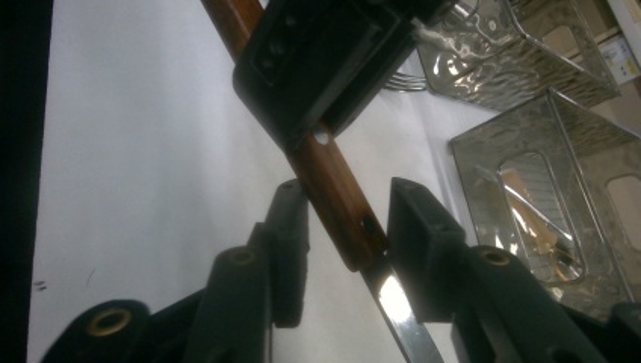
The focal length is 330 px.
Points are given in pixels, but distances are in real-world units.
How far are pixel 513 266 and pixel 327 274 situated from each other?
0.347 feet

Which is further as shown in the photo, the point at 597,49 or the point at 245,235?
the point at 597,49

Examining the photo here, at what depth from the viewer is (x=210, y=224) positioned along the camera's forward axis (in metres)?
0.13

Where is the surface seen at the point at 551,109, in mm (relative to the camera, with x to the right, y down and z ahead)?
(144, -45, 203)

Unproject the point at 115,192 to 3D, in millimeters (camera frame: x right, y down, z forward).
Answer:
(-73, 4, 116)

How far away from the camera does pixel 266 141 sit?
0.16 metres

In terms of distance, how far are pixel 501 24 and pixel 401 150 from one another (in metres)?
0.11

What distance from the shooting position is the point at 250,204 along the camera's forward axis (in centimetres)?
14.6

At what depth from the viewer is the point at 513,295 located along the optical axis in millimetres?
55

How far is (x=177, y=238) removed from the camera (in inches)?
4.87

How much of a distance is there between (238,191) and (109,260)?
5.4cm

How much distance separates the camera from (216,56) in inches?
6.26

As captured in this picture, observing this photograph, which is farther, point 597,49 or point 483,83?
point 597,49

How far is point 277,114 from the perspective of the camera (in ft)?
0.26

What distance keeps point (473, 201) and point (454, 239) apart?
19.3 cm

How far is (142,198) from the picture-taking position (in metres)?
0.12

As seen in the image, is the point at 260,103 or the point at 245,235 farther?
the point at 245,235

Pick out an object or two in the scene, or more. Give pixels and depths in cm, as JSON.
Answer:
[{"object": "blade", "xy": [396, 307], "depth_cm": 7.6}]
